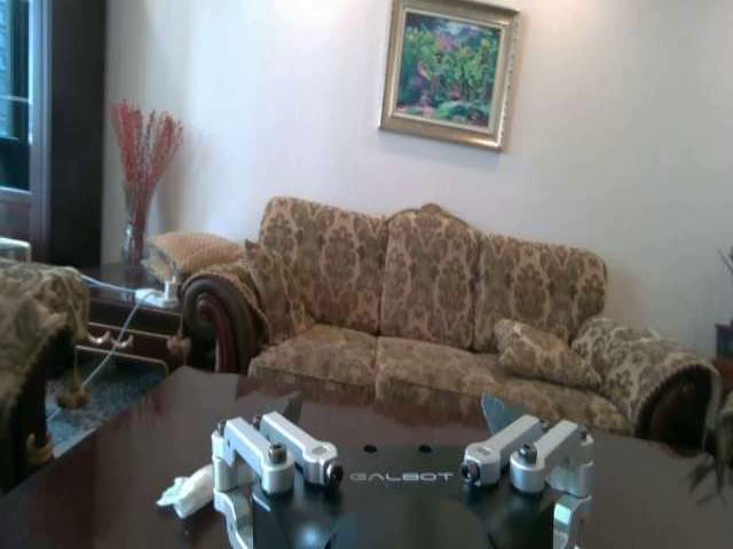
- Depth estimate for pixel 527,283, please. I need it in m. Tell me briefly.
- About 2.06 m from the camera.
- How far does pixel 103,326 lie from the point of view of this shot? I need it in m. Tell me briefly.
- Pixel 103,326 sits about 1.64 m away.
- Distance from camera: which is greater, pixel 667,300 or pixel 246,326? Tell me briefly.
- pixel 667,300
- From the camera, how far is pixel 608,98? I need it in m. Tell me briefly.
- 2.30 m from the camera.
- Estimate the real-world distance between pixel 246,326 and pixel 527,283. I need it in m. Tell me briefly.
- Close to 1.49 m.
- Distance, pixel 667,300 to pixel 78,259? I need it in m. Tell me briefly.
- My estimate is 3.69 m.
